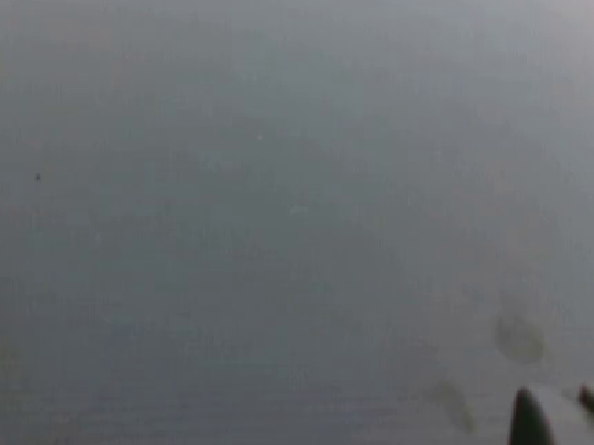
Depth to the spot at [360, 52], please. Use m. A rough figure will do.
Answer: 0.37 meters
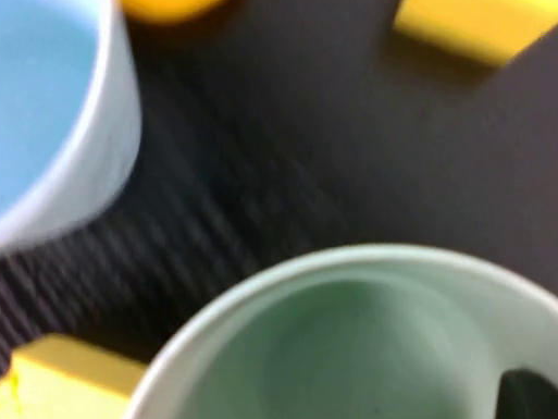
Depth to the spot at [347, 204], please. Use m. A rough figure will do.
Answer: 0.21 meters
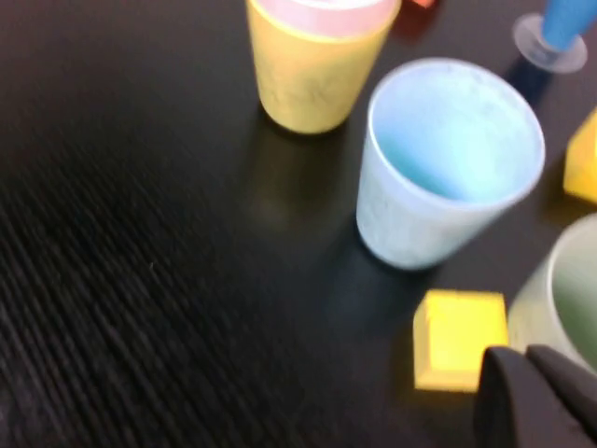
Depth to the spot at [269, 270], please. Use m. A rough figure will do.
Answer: 0.31 meters
